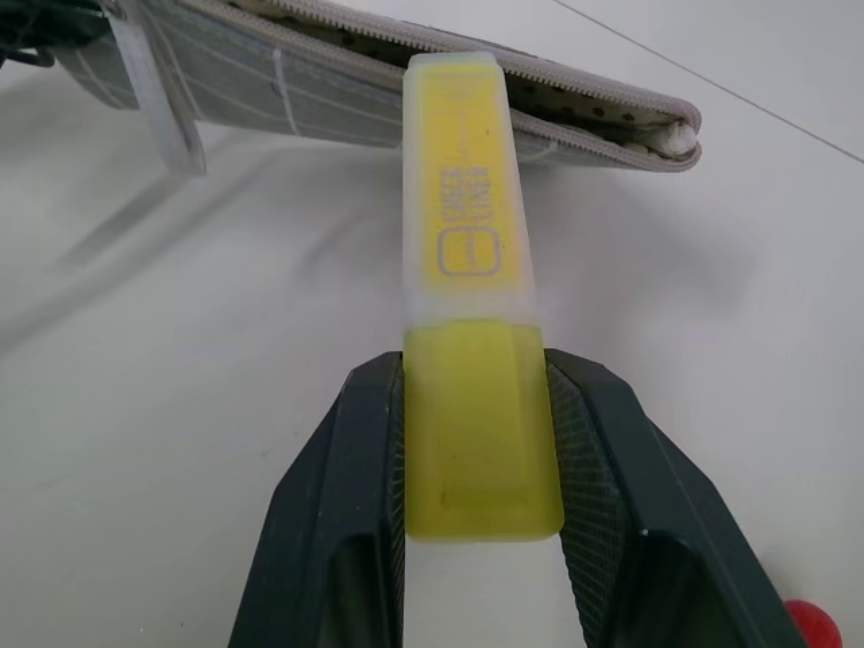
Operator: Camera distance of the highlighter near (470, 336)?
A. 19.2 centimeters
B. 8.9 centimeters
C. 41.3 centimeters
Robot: B
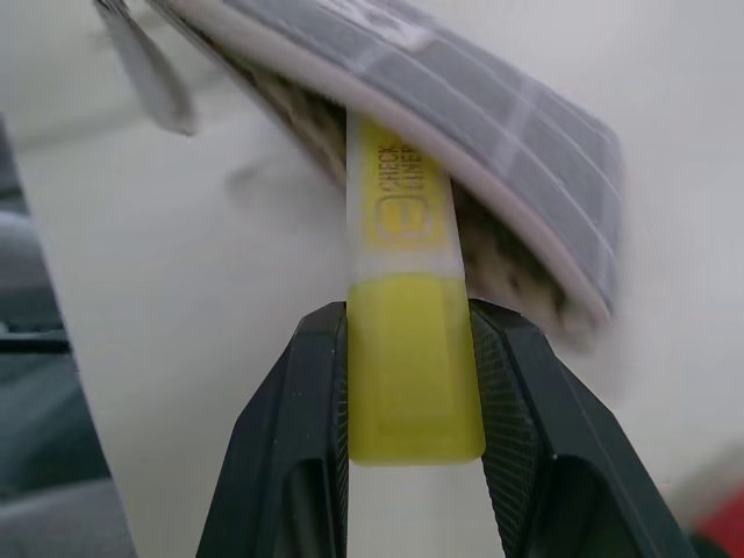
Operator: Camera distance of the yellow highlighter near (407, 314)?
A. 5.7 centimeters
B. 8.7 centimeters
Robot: B
